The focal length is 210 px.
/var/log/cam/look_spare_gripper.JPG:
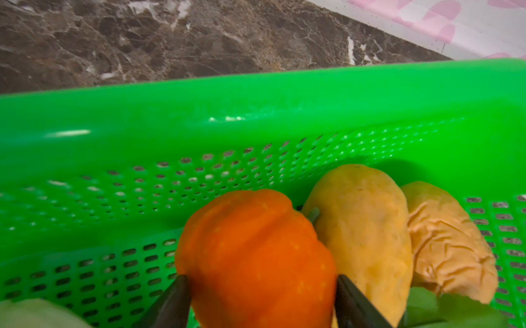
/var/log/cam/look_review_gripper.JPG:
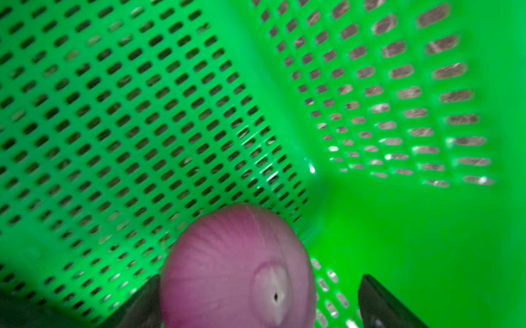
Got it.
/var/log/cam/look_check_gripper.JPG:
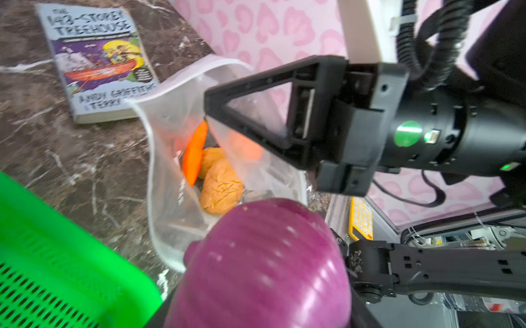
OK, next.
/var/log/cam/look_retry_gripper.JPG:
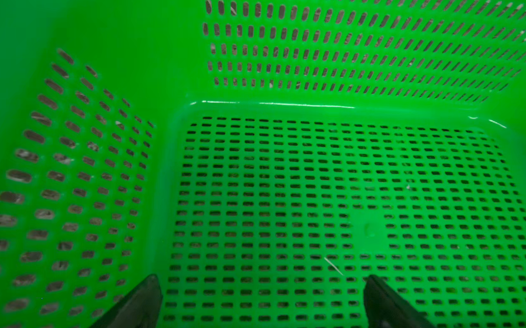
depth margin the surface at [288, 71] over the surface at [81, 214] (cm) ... 6.9
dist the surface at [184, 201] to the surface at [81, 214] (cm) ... 6.1
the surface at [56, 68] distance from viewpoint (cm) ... 8.6
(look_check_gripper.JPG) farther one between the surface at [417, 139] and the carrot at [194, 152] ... carrot at [194, 152]
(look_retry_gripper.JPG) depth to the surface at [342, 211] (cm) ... 16.0
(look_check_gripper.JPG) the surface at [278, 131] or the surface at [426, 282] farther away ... surface at [426, 282]
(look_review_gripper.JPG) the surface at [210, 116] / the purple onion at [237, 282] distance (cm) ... 7.9
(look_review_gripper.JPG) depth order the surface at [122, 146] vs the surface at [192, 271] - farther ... surface at [122, 146]
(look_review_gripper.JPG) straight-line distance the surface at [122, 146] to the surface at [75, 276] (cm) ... 7.5
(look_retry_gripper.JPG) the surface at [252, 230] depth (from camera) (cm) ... 14.9
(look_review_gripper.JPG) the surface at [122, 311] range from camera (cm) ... 7.1
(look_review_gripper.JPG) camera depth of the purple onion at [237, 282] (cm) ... 8.0
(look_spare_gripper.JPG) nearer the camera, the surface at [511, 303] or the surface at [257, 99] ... surface at [257, 99]
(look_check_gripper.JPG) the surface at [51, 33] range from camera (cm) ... 32.2
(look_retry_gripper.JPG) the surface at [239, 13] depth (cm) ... 13.3
